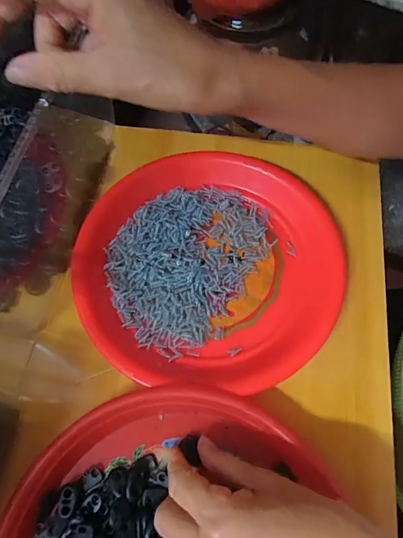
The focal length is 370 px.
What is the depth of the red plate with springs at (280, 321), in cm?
33.7
